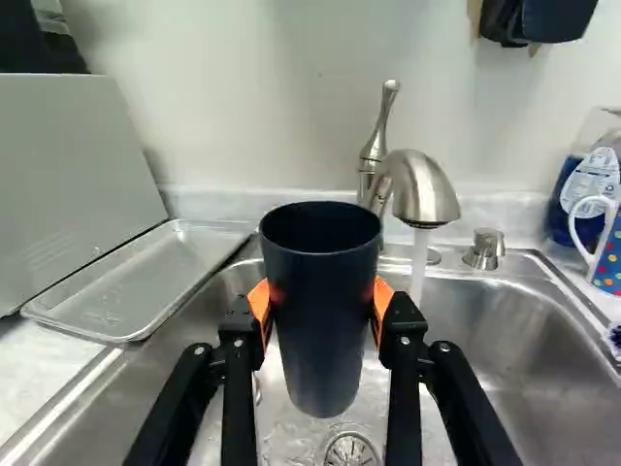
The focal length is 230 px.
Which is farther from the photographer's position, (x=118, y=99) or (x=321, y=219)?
(x=118, y=99)

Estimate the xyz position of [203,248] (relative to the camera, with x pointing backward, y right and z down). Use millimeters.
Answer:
(-492, -245, 9)

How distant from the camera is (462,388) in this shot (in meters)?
0.100

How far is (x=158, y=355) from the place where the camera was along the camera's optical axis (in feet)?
1.018

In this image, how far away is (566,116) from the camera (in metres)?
0.368

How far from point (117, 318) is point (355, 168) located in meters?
0.475

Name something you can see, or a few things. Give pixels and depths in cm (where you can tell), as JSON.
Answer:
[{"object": "soap bottle", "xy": [590, 183]}, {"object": "dark navy cup", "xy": [319, 336], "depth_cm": 13.5}, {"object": "faucet", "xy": [423, 190], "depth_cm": 18.4}, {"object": "shallow metal tray", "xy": [137, 278], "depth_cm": 41.5}, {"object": "sink basin", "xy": [505, 358], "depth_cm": 37.1}]

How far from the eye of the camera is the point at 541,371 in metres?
0.318

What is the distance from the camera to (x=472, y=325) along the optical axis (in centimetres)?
39.1

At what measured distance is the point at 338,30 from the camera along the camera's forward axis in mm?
378

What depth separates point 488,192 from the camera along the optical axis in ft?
1.468

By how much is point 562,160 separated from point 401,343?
518mm

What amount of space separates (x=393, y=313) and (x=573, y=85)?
1.661 feet

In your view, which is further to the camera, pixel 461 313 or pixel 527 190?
pixel 527 190

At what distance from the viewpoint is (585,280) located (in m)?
0.360

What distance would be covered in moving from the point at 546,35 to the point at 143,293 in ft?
2.175

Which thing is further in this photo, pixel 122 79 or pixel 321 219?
pixel 122 79

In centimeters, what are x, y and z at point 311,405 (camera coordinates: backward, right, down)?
(-17.5, -0.5, 12.2)
